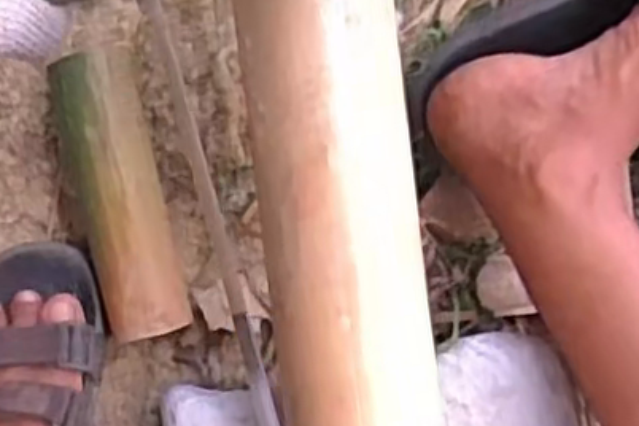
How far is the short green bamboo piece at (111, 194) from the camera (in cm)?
63.0
